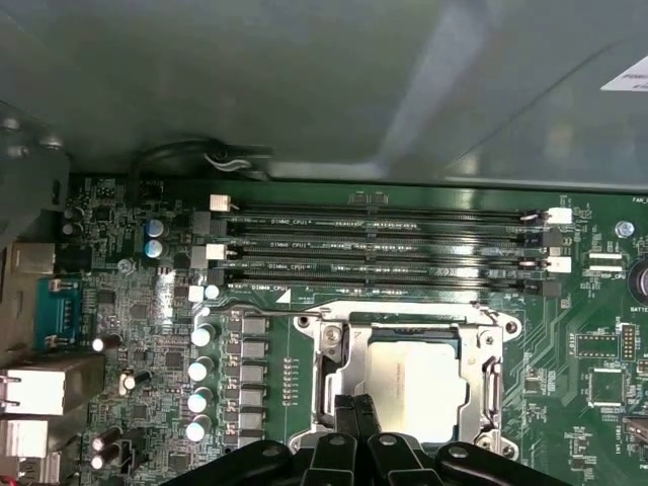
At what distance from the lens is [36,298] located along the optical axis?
170 millimetres

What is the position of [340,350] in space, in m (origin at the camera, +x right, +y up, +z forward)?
(0.008, -0.045, 0.176)

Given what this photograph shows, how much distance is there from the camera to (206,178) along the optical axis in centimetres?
18.4

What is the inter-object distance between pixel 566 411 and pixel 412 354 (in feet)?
0.26

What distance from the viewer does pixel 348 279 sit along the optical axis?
18.1cm

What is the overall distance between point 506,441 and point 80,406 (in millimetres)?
190

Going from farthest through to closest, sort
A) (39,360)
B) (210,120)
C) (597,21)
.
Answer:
1. (39,360)
2. (210,120)
3. (597,21)

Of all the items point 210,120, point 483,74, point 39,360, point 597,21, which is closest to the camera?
point 597,21

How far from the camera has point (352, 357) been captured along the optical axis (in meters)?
0.17

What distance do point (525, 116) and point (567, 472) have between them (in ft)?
0.55

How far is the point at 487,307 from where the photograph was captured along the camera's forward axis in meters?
0.18

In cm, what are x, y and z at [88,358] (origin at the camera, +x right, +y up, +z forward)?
(-10.0, -4.7, 17.0)

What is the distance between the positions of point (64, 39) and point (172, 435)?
162 mm

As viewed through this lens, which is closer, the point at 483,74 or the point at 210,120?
the point at 483,74

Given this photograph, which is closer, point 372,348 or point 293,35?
point 293,35

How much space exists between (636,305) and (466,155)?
117mm

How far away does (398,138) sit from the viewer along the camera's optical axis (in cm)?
13.1

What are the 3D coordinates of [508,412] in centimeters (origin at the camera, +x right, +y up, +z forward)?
(8.4, -7.4, 18.1)

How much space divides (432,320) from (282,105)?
0.381 ft

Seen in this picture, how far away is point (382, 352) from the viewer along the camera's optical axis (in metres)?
0.17

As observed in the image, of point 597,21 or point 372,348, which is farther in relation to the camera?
point 372,348

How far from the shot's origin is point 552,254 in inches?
6.60

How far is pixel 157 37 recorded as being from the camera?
0.261 ft
